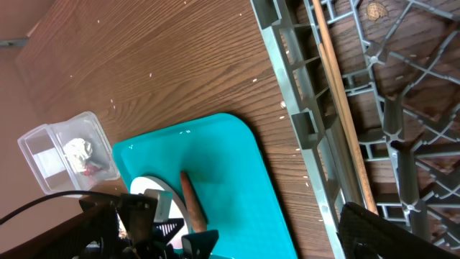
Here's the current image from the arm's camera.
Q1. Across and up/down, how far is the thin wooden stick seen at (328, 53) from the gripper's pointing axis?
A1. Go 9.4 centimeters to the right and 4.4 centimeters up.

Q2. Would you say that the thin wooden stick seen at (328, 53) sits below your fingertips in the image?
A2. No.

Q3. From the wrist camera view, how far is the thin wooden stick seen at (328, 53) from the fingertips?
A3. Looks like 19.0 centimeters.

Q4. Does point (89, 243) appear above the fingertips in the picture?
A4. No.

